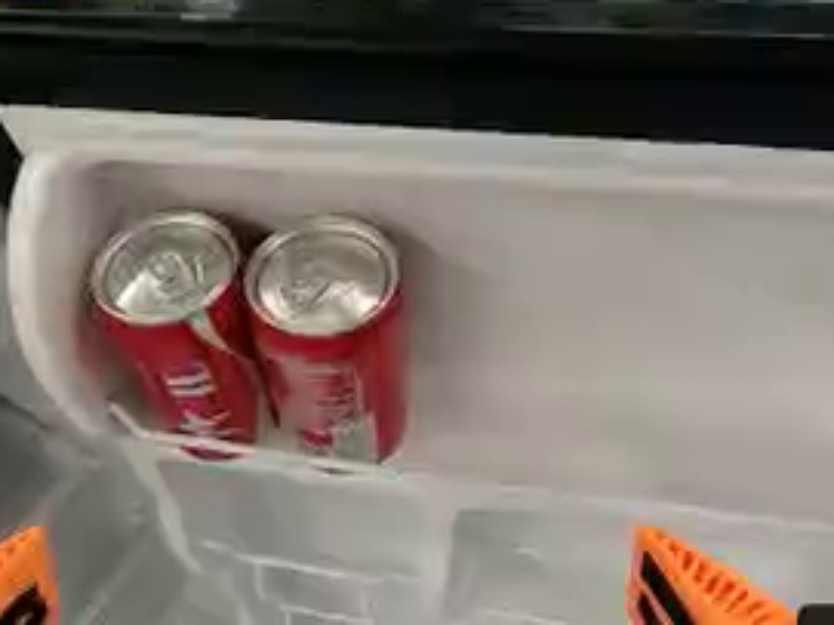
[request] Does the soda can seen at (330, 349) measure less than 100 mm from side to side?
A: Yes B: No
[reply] A
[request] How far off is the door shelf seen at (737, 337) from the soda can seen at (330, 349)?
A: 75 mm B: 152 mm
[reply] B
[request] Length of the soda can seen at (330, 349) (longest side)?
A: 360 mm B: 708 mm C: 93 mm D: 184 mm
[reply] C
